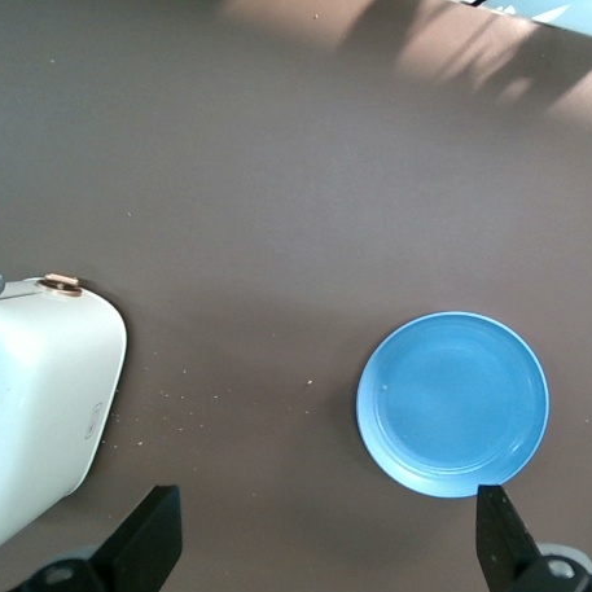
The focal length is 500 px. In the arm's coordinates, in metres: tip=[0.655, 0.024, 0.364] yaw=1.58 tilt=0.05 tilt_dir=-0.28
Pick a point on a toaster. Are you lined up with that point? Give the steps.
Toaster: pixel (44, 400)
Spot straight below the gripper: (357, 317)
Gap right in the picture ≈ -0.248 m
Gap up in the picture ≈ -0.039 m
Picture right, in the arm's axes = (cos(yaw), sin(yaw)) = (cos(1.58), sin(1.58)) = (-0.009, 1.000)
Picture up, in the arm's axes = (-sin(yaw), cos(yaw)) = (-1.000, -0.009)
Move = gap right × picture right + gap up × picture up = -0.248 × (-0.009, 1.000) + (-0.039) × (-1.000, -0.009) = (0.041, -0.248) m
New position = tip + move = (0.655, 0.024) + (0.041, -0.248) = (0.696, -0.224) m
Length of the move = √(0.041² + (-0.248)²) = 0.251 m
Lined up (within 0.02 m)? 0.251 ≥ 0.02, so no
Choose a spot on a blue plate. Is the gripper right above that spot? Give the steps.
Blue plate: pixel (452, 404)
Spot straight below the gripper: (357, 317)
Gap right in the picture ≈ 0.100 m
Gap up in the picture ≈ -0.096 m
Picture right, in the arm's axes = (cos(yaw), sin(yaw)) = (cos(1.58), sin(1.58)) = (-0.009, 1.000)
Picture up, in the arm's axes = (-sin(yaw), cos(yaw)) = (-1.000, -0.009)
Move = gap right × picture right + gap up × picture up = 0.100 × (-0.009, 1.000) + (-0.096) × (-1.000, -0.009) = (0.095, 0.101) m
New position = tip + move = (0.655, 0.024) + (0.095, 0.101) = (0.750, 0.125) m
Length of the move = √(0.095² + 0.101²) = 0.139 m
Lined up (within 0.02 m)? 0.139 ≥ 0.02, so no
